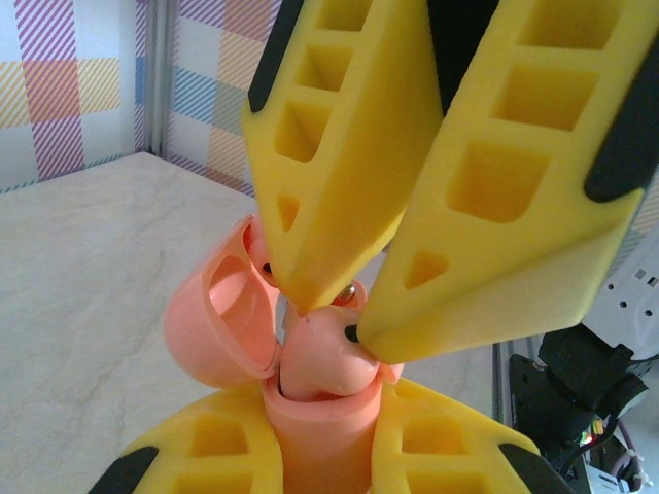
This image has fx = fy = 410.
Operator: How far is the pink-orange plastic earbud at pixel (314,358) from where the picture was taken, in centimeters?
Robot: Around 6.4 centimeters.
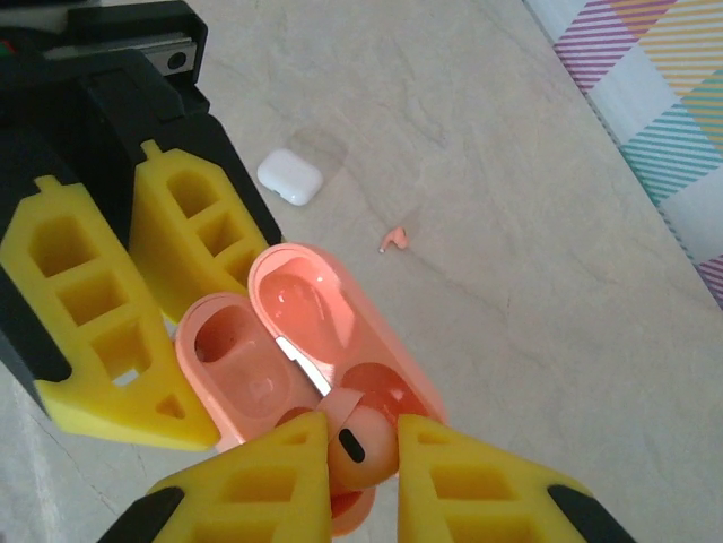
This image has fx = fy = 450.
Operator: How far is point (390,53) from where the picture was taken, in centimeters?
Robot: Around 53.4 centimeters.
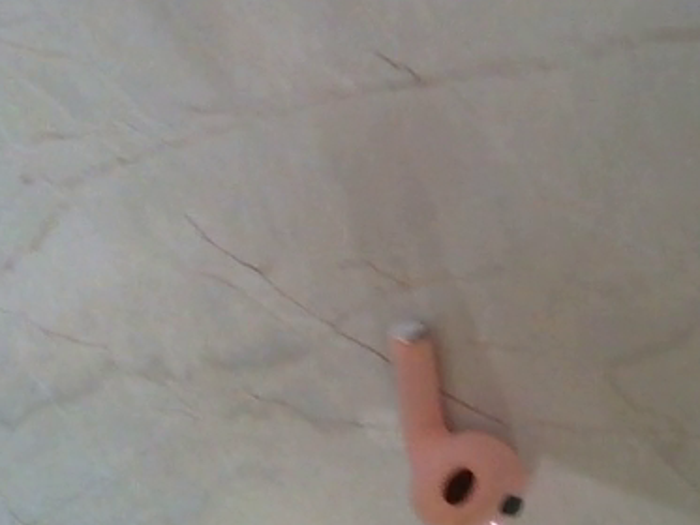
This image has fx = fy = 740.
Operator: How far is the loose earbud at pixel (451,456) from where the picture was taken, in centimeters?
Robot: Around 10.7 centimeters.
